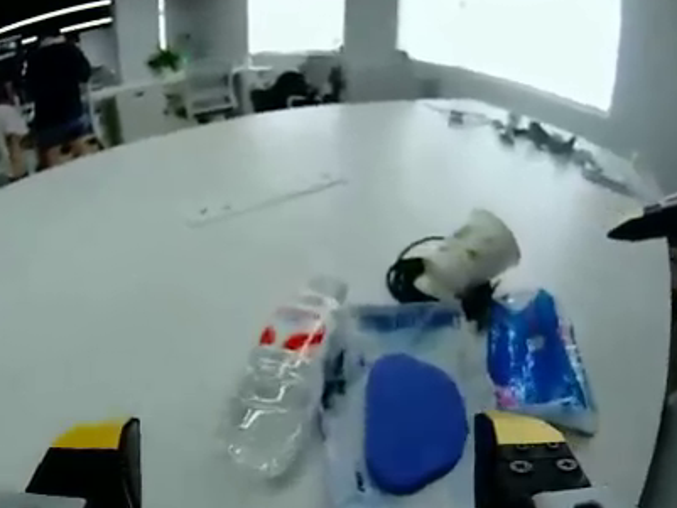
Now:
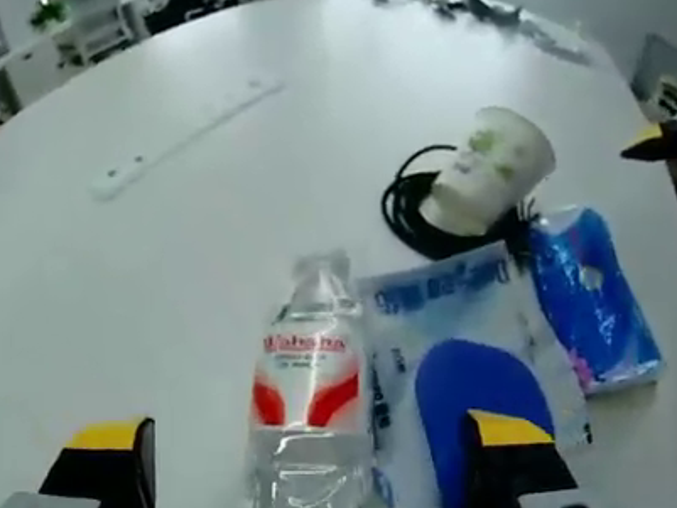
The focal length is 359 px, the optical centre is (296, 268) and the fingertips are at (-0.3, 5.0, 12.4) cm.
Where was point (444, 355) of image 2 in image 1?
[395, 362]
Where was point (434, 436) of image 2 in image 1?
[371, 408]
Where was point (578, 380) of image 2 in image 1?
[496, 402]
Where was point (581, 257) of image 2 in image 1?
[530, 325]
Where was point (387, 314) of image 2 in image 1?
[363, 331]
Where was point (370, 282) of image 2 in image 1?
[357, 309]
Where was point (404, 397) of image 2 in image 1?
[358, 380]
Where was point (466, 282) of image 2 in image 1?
[425, 322]
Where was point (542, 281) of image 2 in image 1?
[491, 336]
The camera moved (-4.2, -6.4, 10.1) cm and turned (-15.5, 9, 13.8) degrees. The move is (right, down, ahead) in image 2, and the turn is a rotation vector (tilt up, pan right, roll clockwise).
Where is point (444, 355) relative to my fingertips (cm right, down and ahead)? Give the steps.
Same point in image 1: (395, 362)
Lens distortion: large, but it mostly cancels out here
Corrected for the turn = (395, 362) rotated by (15.5, -9, -13.8) degrees = (342, 244)
Parallax in y = 244 - 355 = -111 px
Pixels from centre = 244 - 268 = -24 px
Depth = (focal length * move down - pixels from centre * move ahead) / parallax = (359 * (-6.4) - (-24) * 10.1) / (-111) = (-2297.6 - (-242.4)) / (-111) = -2055.2 / (-111) = 18.5 cm
Right of the camera ≈ 8.3 cm
Down from the camera ≈ 4.9 cm
Offset = (right, down, depth) - fingertips = (8.3, 4.9, 18.5) - (-0.3, 5.0, 12.4) = (8.6, -0.1, 6.1) cm
Between the fingers? no
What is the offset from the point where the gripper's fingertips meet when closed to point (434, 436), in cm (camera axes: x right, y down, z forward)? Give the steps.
Same point in image 1: (371, 408)
Lens distortion: too large to triangulate
Depth by eye ≈ 15.8 cm
Right of the camera ≈ 7.0 cm
Down from the camera ≈ 8.5 cm
Offset = (right, down, depth) - fingertips = (7.0, 8.5, 15.8) - (-0.3, 5.0, 12.4) = (7.3, 3.5, 3.4) cm
Between the fingers? no
